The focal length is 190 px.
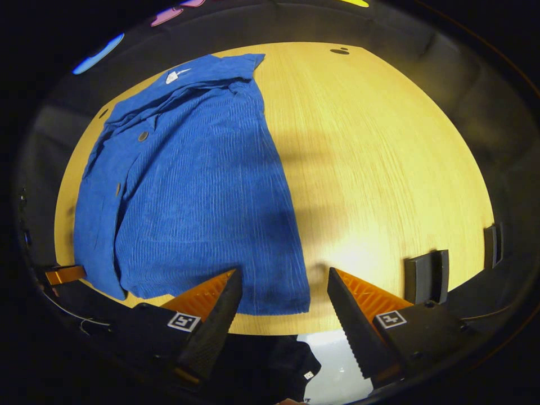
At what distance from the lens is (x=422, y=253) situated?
12.9 cm

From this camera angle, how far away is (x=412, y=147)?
16.9 centimetres

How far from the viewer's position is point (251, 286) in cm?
13.6

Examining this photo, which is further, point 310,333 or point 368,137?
point 368,137

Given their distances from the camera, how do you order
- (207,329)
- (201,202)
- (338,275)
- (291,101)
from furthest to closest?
(291,101)
(201,202)
(338,275)
(207,329)

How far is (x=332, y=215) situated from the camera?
15.6cm

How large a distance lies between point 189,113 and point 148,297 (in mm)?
273

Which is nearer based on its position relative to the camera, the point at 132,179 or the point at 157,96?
the point at 132,179

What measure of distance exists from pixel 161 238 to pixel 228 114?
0.608 feet

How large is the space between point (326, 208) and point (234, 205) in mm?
84

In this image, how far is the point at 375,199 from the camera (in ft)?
0.509

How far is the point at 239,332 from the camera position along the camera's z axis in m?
0.131

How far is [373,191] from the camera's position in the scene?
0.158 m

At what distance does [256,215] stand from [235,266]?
2.14 inches

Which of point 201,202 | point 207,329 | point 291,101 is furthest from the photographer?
point 291,101

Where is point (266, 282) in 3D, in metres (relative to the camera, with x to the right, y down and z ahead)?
(-0.004, 0.076, 0.136)

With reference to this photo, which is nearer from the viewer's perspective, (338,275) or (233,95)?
(338,275)

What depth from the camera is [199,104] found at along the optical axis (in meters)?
0.222

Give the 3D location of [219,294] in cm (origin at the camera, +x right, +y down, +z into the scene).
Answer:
(-3.6, 7.1, 10.4)

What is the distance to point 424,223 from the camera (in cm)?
13.9

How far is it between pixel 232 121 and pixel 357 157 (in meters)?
0.155

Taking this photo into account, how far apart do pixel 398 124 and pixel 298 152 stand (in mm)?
167

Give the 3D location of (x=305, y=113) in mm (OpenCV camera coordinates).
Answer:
(43, -129, 201)
